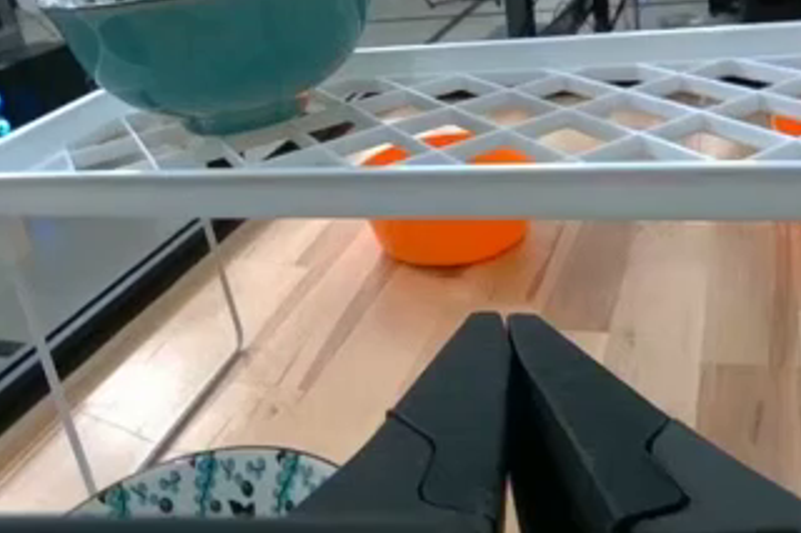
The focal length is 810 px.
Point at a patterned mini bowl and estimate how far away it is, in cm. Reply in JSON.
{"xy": [211, 33], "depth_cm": 25.7}
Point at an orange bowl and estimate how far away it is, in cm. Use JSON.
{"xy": [426, 243], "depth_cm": 45.8}
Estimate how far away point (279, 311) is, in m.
0.44
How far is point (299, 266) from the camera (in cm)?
48.4
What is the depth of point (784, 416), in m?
0.32
